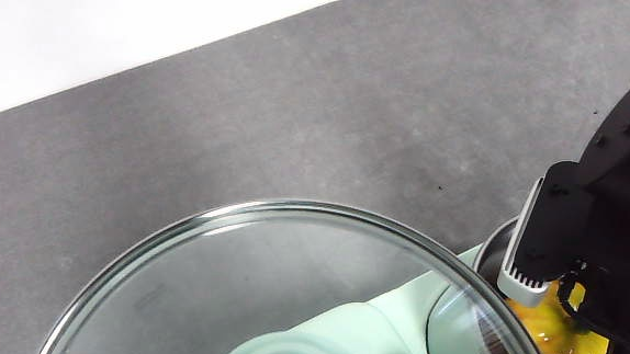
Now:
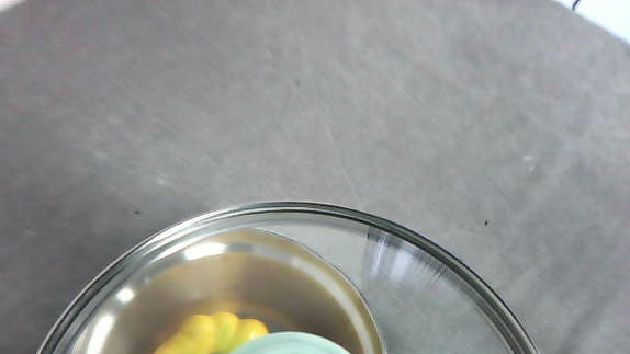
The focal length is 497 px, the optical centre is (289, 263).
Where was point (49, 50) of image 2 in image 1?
[388, 42]
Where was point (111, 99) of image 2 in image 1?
[432, 91]
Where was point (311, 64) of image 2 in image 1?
[611, 99]
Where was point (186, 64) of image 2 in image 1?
[498, 75]
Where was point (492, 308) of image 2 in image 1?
moved
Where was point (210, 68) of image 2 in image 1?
[519, 83]
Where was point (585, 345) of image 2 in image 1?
out of view
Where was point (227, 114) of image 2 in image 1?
[528, 126]
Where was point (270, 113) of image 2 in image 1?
[567, 134]
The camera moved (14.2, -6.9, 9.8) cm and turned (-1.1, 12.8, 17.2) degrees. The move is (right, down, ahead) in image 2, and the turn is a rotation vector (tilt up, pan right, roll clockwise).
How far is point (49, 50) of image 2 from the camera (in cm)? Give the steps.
Same point in image 1: (388, 42)
Lens distortion: small
With the camera's turn undone = (388, 42) rotated by (1.1, -12.8, -17.2) degrees = (207, 29)
Parallax in x = 207 - 49 = 158 px
Pixels from centre = 207 - 289 = -82 px
Depth = (focal length * move right - pixels from centre * move ahead) / parallax = (497 * 14.2 - (-82) * 9.8) / 158 = (7057.4 - (-803.6)) / 158 = 7861 / 158 = 49.8 cm
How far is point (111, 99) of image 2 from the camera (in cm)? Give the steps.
Same point in image 1: (432, 91)
Lens distortion: small
With the camera's turn undone = (432, 91) rotated by (1.1, -12.8, -17.2) degrees = (263, 67)
Parallax in x = 263 - 111 = 152 px
Pixels from centre = 263 - 289 = -26 px
Depth = (focal length * move right - pixels from centre * move ahead) / parallax = (497 * 14.2 - (-26) * 9.8) / 152 = (7057.4 - (-254.8)) / 152 = 7312.2 / 152 = 48.1 cm
